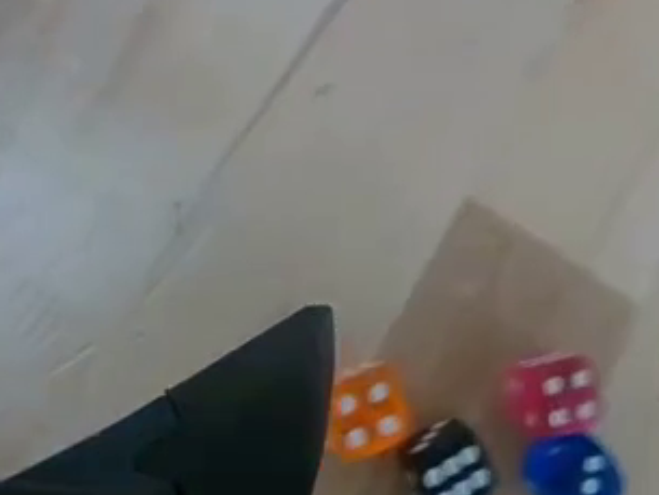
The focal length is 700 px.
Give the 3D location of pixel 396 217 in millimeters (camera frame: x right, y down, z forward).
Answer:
(14, -6, 138)

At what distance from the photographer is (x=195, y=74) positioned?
0.444 ft

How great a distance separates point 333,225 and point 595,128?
0.062 metres

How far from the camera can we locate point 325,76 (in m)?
0.139

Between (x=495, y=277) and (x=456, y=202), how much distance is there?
1.7 cm

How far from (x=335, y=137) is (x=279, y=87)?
14 millimetres

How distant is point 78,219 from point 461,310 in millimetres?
72

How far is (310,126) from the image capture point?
138 mm

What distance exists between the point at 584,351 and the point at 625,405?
15mm

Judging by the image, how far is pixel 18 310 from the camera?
5.07 inches

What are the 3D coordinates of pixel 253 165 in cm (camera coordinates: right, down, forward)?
(-1.4, -1.6, 13.6)

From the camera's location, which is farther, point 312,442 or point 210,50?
point 210,50

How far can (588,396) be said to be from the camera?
0.127 m

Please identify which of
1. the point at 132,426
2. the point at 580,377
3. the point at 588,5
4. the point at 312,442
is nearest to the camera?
the point at 132,426

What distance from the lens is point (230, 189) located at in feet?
0.442

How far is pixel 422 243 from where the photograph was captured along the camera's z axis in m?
0.139

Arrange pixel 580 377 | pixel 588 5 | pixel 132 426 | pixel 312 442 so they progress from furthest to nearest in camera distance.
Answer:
pixel 588 5
pixel 580 377
pixel 312 442
pixel 132 426

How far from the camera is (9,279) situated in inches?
5.07

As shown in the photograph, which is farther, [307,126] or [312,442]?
[307,126]

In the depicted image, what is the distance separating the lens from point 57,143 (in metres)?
0.131

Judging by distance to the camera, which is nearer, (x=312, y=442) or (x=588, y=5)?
(x=312, y=442)

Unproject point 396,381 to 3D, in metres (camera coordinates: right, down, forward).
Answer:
(0.012, 0.023, 0.124)

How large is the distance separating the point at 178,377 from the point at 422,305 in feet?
0.152
